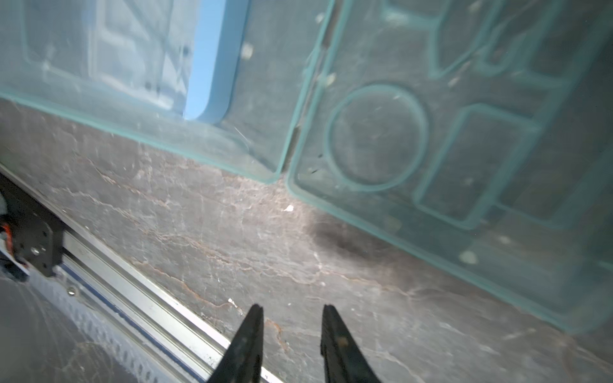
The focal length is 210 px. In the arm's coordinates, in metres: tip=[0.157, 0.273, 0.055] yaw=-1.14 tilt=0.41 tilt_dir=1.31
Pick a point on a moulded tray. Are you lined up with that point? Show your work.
Moulded tray: at (454, 149)
Where the gripper would land: (319, 261)
Error right in the picture ~ 0.064 m
Error up in the picture ~ 0.067 m
Picture right, in the arm's axes = (cos(yaw), sin(yaw)) = (cos(-1.14), sin(-1.14)) = (0.418, -0.909)
Picture up, in the arm's axes = (-sin(yaw), cos(yaw)) = (0.909, 0.418)
Move = error right * picture right + error up * picture up = 0.064 * (0.418, -0.909) + 0.067 * (0.909, 0.418) = (0.088, -0.030) m
Goal = tip + move = (0.157, 0.273) + (0.088, -0.030) = (0.245, 0.243) m
Length of the move = sqrt(0.088**2 + (-0.030)**2) = 0.093 m
Lined up (within 0.02 m)? 0.093 >= 0.02, so no
